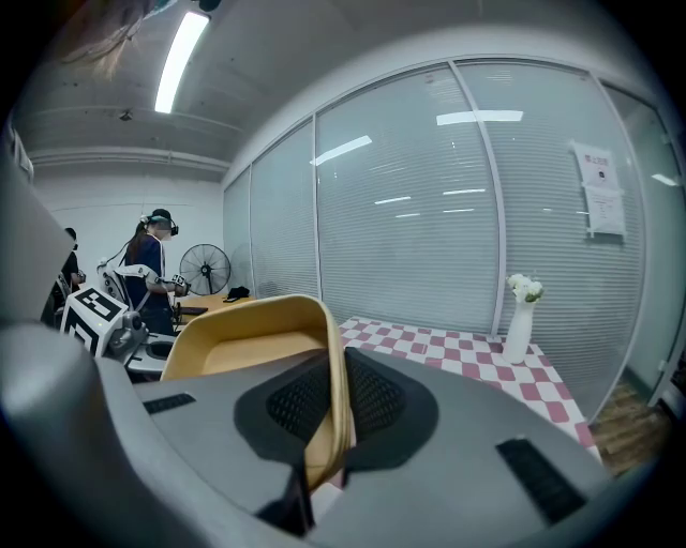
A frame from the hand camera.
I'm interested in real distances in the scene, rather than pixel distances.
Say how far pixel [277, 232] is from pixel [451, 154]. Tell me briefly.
roughly 143.0 centimeters

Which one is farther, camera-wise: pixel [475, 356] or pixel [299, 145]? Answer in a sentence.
I'd go with pixel [299, 145].

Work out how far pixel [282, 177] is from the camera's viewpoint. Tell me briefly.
131.6 centimeters, roughly.

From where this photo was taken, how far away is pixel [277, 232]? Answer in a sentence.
The depth is 141.5 centimeters.

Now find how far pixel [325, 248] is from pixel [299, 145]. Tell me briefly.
Just about 96.8 centimeters.

